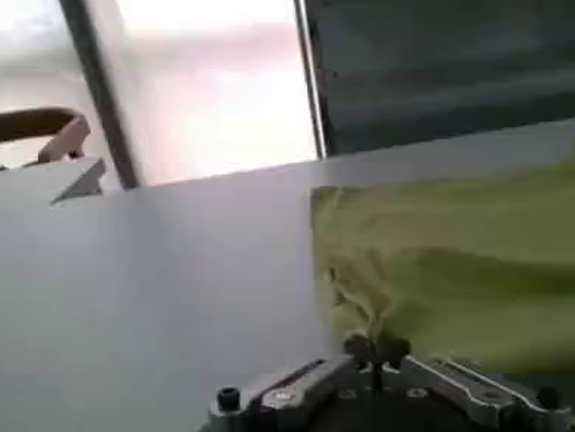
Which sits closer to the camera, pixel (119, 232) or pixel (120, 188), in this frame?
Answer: pixel (119, 232)
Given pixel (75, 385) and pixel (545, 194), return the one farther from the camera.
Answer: pixel (545, 194)
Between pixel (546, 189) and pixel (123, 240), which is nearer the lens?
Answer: pixel (546, 189)
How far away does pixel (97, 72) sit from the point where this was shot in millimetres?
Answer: roughly 1674 mm
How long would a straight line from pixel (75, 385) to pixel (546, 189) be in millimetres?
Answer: roughly 383 mm
